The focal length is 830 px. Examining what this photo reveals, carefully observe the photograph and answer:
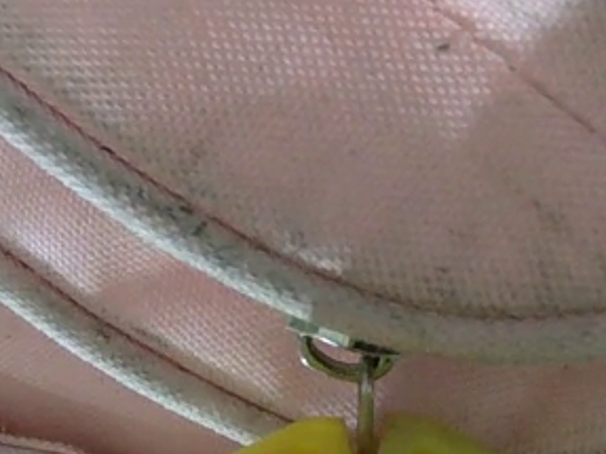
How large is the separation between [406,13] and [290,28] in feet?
0.04

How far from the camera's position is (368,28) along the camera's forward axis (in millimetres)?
85

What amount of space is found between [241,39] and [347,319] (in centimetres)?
3.2

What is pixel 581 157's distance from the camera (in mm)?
83

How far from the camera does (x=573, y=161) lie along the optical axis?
0.08m

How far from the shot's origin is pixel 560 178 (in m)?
0.09

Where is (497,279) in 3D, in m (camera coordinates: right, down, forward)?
(0.021, 0.006, 0.089)

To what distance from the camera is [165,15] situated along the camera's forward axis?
88 mm

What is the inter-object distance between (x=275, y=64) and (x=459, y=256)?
0.03 meters

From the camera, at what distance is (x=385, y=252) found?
91mm

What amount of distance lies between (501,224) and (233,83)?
0.106 ft

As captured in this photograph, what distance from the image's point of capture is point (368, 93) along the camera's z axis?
8.7 cm

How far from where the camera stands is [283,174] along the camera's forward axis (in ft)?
0.30

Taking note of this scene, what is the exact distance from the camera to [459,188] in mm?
87

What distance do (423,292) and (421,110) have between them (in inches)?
0.78

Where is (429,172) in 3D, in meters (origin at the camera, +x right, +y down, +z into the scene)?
(0.014, -0.006, 0.088)

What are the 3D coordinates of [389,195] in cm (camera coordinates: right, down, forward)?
(0.9, -0.3, 8.9)

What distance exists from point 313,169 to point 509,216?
0.071 feet
